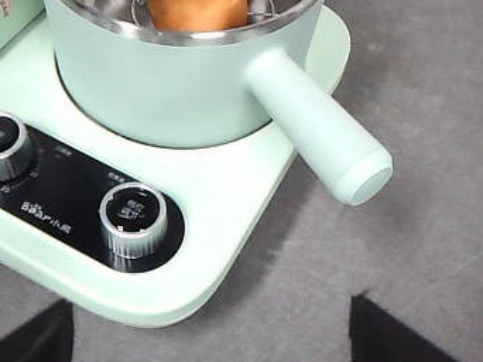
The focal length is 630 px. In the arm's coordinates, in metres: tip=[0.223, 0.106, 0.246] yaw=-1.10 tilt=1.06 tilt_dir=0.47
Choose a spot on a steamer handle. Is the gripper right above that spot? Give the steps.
Steamer handle: at (342, 153)
Where the gripper would land: below the picture
Error right in the picture: about 0.058 m
Error up in the picture: about 0.130 m
Picture right, in the arm's axes = (cos(yaw), sin(yaw)) = (cos(-1.10), sin(-1.10)) = (0.454, -0.891)
Picture up, in the arm's axes = (-sin(yaw), cos(yaw)) = (0.891, 0.454)
Move = error right * picture right + error up * picture up = 0.058 * (0.454, -0.891) + 0.130 * (0.891, 0.454) = (0.142, 0.007) m
Target = tip + move = (0.223, 0.106) + (0.142, 0.007) = (0.365, 0.113) m
Length of the move = sqrt(0.142^2 + 0.007^2) = 0.142 m
Lined up (within 0.02 m)? 0.142 >= 0.02, so no
